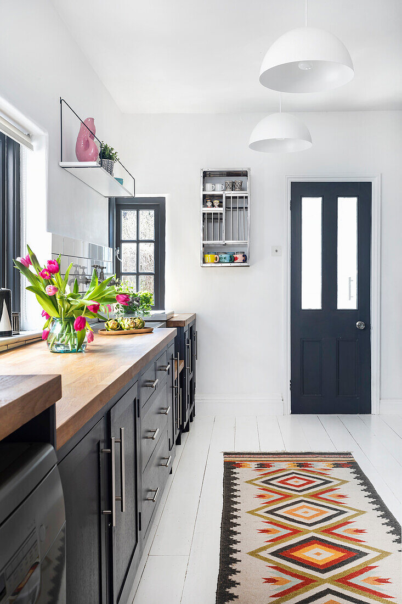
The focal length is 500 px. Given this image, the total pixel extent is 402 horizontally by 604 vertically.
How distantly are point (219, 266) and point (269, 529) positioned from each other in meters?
2.56

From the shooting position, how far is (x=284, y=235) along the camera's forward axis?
4602 mm

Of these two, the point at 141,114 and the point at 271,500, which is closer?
the point at 271,500

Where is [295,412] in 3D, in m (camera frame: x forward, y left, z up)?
(4.63, -0.88, -1.03)

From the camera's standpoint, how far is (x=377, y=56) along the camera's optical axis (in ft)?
11.4

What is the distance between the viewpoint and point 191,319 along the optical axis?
408 centimetres

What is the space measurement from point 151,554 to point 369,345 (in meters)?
3.11

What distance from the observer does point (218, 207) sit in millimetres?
4492

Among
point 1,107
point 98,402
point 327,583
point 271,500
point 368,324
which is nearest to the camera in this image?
point 98,402

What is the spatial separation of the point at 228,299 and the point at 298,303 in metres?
0.64

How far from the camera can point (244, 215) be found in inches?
180

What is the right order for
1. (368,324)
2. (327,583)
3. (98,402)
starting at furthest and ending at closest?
1. (368,324)
2. (327,583)
3. (98,402)

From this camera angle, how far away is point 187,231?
465 cm

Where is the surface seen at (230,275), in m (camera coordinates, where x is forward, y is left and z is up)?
(4.64, -0.28, 0.24)

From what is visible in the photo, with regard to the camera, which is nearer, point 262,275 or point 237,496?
point 237,496

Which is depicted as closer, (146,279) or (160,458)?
(160,458)

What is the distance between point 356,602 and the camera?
1.78m

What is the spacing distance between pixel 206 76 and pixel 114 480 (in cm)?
333

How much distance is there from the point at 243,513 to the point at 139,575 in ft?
2.42

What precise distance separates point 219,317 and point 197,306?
231mm

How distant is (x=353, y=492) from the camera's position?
9.18 feet

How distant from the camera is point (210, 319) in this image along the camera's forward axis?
4.67m

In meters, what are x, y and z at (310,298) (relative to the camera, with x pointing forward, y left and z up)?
(4.63, -1.02, 0.03)
